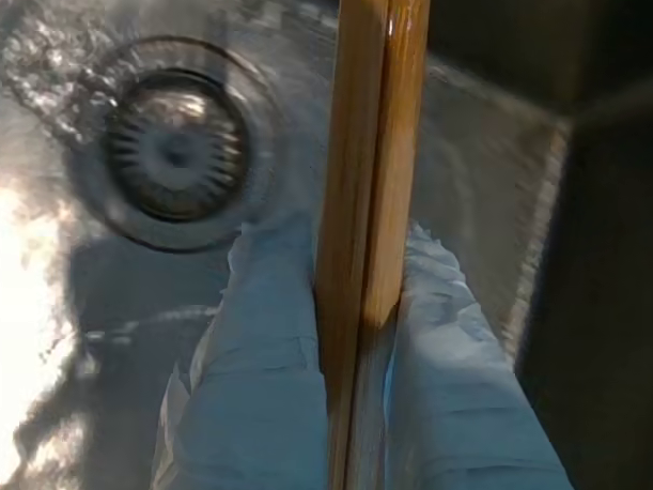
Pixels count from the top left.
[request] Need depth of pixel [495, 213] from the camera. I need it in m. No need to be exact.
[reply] 0.45
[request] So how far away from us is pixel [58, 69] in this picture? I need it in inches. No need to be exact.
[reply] 14
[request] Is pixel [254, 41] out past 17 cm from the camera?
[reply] Yes
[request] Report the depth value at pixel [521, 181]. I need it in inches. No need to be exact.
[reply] 18
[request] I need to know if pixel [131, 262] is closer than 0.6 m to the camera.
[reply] Yes
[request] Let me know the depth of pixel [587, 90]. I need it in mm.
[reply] 431
